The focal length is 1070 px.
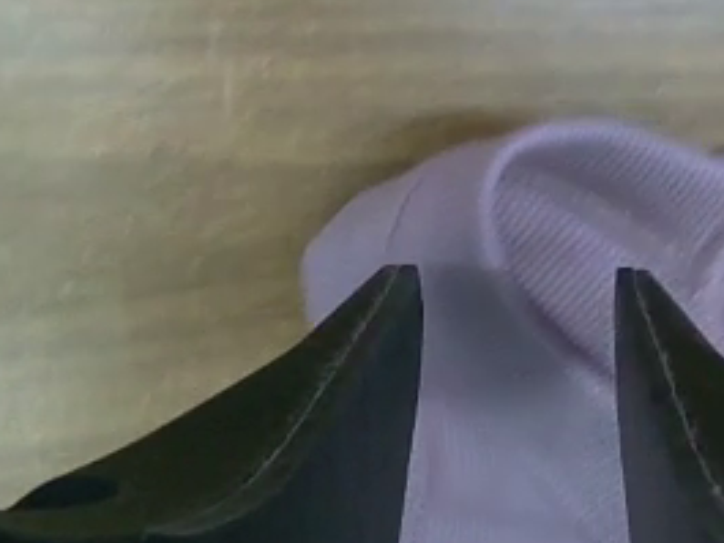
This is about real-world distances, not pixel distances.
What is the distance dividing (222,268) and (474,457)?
54mm

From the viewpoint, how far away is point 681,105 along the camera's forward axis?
0.638ft

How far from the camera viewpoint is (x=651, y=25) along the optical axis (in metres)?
0.190

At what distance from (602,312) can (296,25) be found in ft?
0.233

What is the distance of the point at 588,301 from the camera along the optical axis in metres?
0.175

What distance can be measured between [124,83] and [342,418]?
0.103 metres

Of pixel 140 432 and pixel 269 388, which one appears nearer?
pixel 269 388

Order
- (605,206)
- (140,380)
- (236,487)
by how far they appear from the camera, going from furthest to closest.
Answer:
1. (140,380)
2. (605,206)
3. (236,487)

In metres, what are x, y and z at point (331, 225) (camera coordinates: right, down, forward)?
(-0.005, -0.008, 0.191)

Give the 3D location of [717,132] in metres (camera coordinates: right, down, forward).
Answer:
(0.068, -0.026, 0.197)

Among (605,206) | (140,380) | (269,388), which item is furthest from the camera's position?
(140,380)

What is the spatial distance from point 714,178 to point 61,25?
0.110 metres

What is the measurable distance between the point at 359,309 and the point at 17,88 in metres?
0.084

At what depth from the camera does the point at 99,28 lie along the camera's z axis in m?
0.181

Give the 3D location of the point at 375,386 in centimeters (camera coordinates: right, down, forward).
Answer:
(0.2, 1.2, 11.4)

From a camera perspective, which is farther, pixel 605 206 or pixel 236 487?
pixel 605 206

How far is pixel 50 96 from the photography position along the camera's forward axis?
0.183 metres

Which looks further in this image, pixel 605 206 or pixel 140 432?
pixel 140 432

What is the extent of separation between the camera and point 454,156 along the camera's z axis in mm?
174

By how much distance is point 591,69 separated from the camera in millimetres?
191

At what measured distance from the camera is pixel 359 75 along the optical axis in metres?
0.187

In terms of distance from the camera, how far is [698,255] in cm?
17.7

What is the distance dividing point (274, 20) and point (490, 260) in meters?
0.056
